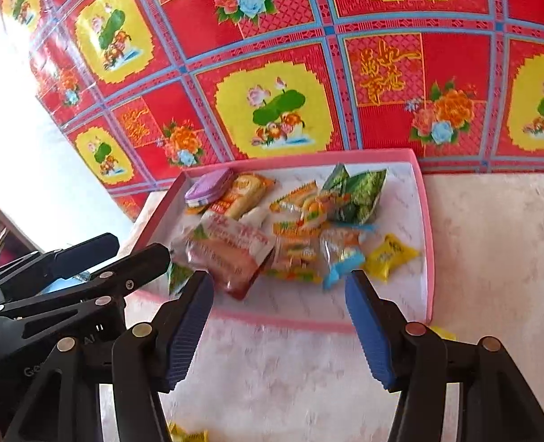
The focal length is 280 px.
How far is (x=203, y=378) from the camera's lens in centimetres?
19.2

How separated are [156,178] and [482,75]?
42.5 cm

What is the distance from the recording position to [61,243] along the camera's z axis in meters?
0.90

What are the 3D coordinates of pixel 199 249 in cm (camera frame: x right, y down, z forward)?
(-5.6, 2.2, 20.9)

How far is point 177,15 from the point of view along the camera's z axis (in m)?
0.19

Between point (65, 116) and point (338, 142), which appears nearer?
point (338, 142)

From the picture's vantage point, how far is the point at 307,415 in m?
0.15

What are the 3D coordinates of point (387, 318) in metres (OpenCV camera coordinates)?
(0.037, 0.032, 0.081)

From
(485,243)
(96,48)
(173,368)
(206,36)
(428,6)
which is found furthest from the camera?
(96,48)

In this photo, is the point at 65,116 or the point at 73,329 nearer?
the point at 73,329

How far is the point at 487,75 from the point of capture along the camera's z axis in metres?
0.16

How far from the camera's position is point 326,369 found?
172 millimetres

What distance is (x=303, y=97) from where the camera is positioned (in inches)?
9.28

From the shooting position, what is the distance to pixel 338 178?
247 millimetres

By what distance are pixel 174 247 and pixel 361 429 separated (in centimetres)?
19.4

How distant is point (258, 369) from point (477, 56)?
0.31 m

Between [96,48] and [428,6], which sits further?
[96,48]

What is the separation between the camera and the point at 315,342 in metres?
0.19

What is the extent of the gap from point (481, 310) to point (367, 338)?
143 millimetres

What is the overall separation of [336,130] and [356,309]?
199mm

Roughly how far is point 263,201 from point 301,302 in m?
0.13

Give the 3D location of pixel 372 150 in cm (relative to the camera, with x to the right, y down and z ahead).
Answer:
(9.9, -6.9, 25.4)

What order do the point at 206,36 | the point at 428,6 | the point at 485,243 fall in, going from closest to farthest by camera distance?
1. the point at 428,6
2. the point at 485,243
3. the point at 206,36
